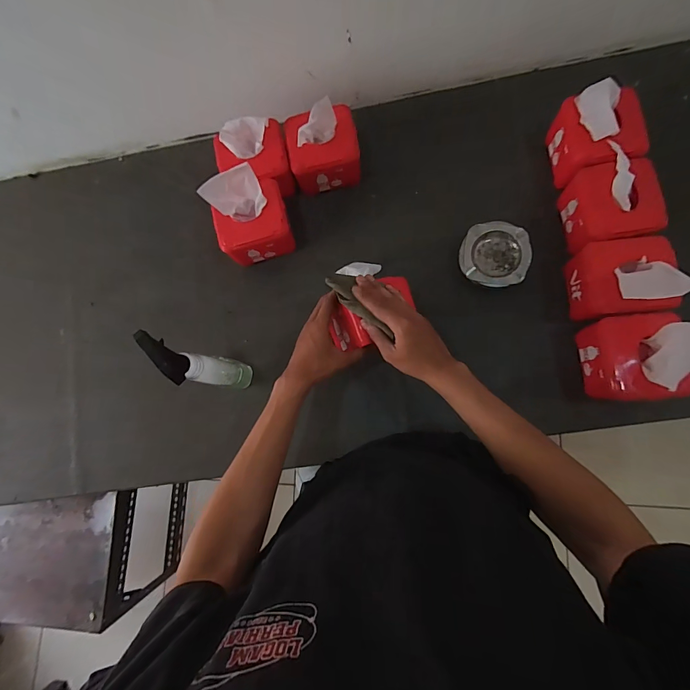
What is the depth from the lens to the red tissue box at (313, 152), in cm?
67.0
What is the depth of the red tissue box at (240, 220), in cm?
66.4
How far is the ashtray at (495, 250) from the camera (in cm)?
65.7
